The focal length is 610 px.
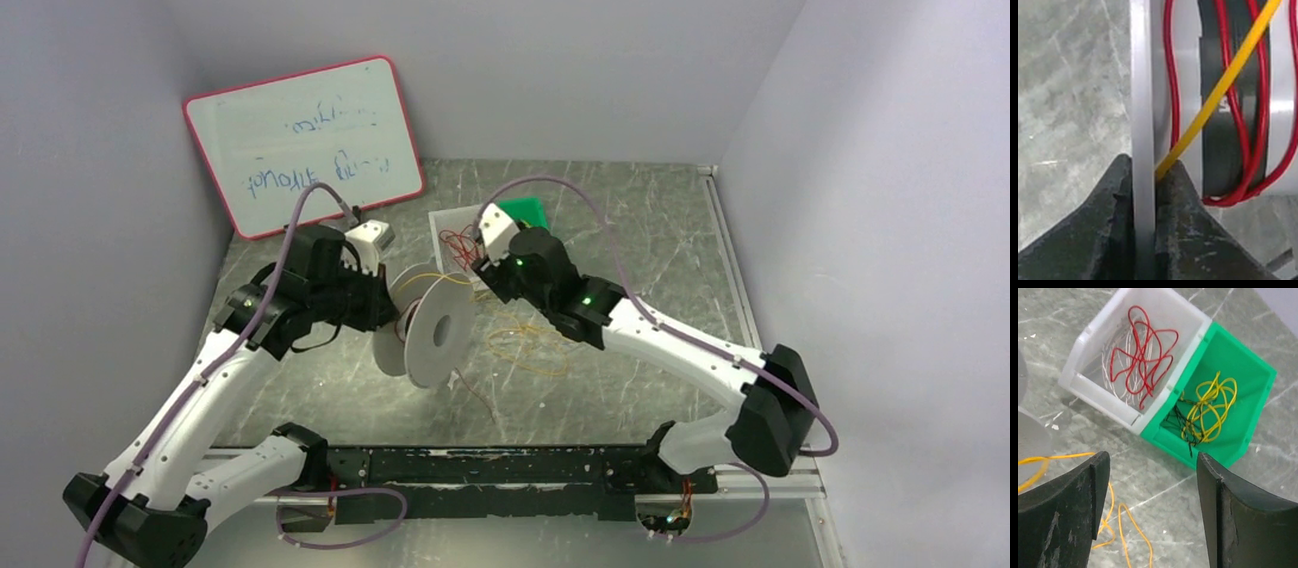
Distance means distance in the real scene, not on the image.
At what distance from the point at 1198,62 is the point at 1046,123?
0.675 ft

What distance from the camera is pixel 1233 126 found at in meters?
0.158

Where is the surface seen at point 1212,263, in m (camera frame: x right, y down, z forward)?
(0.007, 0.016, 0.083)

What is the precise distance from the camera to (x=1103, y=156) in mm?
356

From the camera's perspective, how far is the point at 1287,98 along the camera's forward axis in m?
0.155

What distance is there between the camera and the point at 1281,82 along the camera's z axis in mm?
154

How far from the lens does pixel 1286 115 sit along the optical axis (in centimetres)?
15.7

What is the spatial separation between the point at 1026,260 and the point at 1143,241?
0.069 feet

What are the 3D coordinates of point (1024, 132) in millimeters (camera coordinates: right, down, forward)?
(-74, -5, 341)

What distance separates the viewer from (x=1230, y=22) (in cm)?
15.1

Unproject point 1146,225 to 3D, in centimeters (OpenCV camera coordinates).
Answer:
(-0.2, 1.4, 10.1)

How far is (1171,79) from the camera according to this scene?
0.491 ft

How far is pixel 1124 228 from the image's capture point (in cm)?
9.9

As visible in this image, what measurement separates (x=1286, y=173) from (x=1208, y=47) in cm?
4.3

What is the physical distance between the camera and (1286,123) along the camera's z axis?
158 mm
